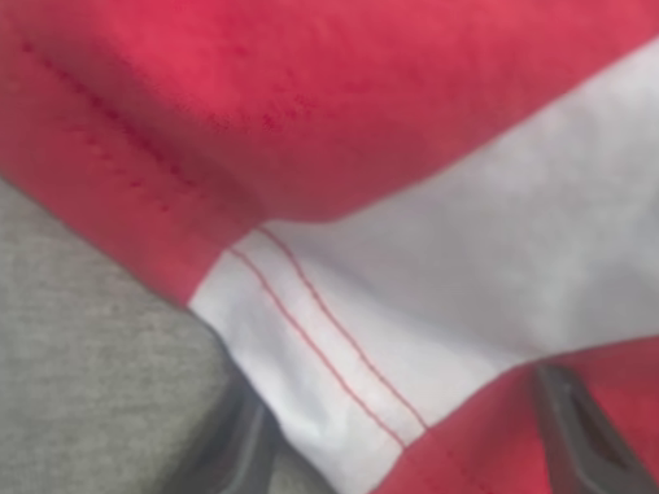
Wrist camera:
Operator: Let me know the depth of the spot at pixel 44,245. In centimetres, please. Tell me briefly.
Robot: 8.4cm from the camera.
Operator: Depth estimate for the spot at pixel 336,25, please. In centimetres, please. Tell me briefly.
Robot: Its depth is about 7.9cm.
Operator: In this photo, does the spot at pixel 35,14 lie less than 4cm from the point the shot was taken from? Reply YES or NO.
Robot: NO
Operator: Quick check: how far is the spot at pixel 97,141 from the spot at pixel 46,43 (centimetres)? Tell me briefly.
Robot: About 1.2cm, straight-line.
